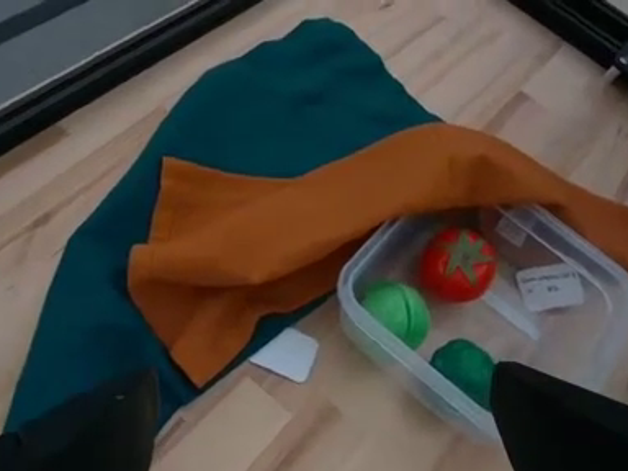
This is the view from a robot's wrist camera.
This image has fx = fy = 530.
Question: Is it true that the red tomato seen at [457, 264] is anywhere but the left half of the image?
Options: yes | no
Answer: yes

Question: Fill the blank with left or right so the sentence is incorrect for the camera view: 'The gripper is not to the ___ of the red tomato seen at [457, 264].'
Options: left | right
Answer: left

